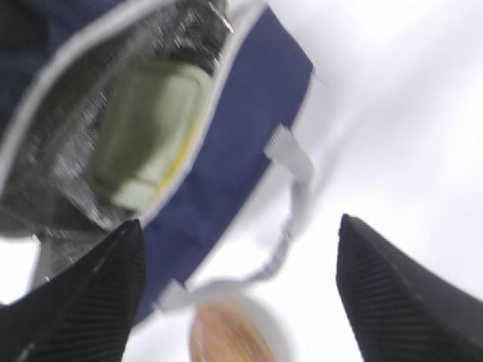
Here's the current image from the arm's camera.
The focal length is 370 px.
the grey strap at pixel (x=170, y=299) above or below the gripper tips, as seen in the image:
below
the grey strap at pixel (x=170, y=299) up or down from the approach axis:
down
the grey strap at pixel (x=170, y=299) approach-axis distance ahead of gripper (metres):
0.049
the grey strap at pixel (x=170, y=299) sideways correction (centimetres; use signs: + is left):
+3.6
